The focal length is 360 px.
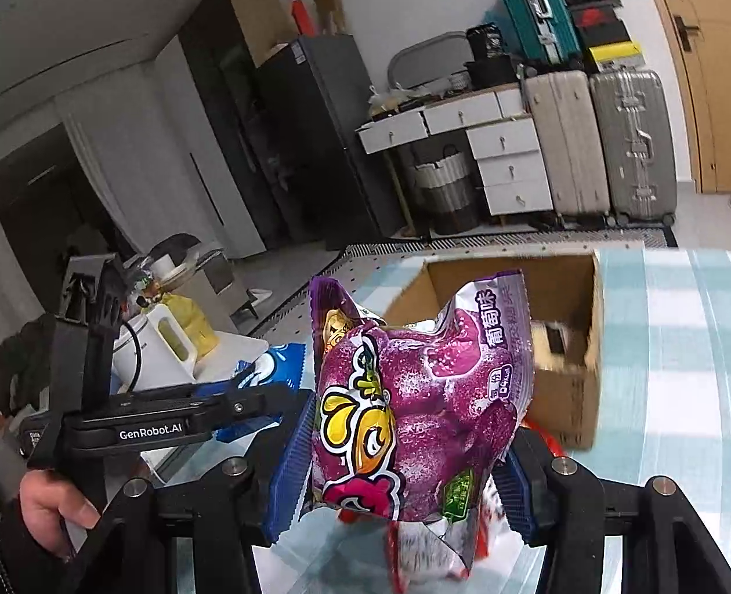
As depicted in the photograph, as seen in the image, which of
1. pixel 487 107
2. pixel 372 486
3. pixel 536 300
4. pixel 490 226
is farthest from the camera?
pixel 490 226

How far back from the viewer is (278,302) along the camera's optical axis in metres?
2.37

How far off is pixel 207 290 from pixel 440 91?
1786 millimetres

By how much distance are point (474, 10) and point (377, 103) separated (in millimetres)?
945

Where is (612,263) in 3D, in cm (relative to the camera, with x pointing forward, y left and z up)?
(43.3, -36.1, 5.4)

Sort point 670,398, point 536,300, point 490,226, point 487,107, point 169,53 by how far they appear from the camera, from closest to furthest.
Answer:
point 670,398 → point 536,300 → point 487,107 → point 490,226 → point 169,53

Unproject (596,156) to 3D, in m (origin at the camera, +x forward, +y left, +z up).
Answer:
(1.406, -1.129, 0.720)

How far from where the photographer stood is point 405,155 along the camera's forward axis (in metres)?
2.29

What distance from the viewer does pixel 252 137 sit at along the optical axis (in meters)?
2.70

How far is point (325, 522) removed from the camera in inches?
10.61

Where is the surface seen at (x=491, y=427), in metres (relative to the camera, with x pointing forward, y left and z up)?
(0.083, -0.032, -0.033)

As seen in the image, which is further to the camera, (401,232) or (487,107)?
(401,232)

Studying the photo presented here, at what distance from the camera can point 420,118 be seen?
1.83 meters

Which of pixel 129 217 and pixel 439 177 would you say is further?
pixel 129 217

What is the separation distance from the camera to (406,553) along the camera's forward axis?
0.650 feet

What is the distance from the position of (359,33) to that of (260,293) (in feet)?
6.98

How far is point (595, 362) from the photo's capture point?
0.19 meters

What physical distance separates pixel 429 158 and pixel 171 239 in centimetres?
179.4

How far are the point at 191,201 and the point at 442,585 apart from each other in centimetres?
393.9

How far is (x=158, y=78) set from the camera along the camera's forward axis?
283.2 cm

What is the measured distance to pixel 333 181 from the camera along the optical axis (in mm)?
2442

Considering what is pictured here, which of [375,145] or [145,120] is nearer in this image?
[375,145]

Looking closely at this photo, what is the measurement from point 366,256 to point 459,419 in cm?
240.1
